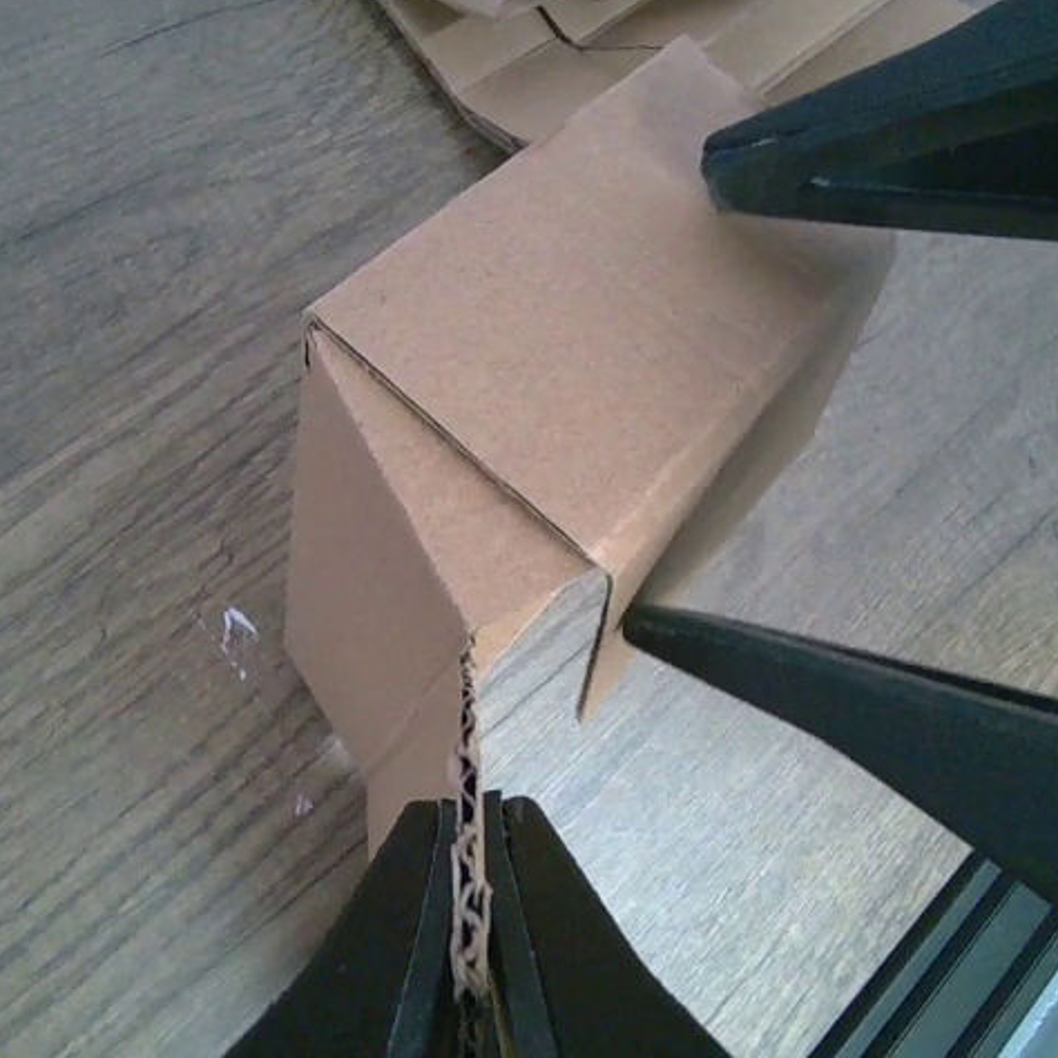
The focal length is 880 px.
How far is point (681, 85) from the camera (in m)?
0.14
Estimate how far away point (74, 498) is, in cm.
27.6
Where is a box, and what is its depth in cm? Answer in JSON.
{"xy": [534, 382], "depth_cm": 11.8}
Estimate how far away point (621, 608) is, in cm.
12.9
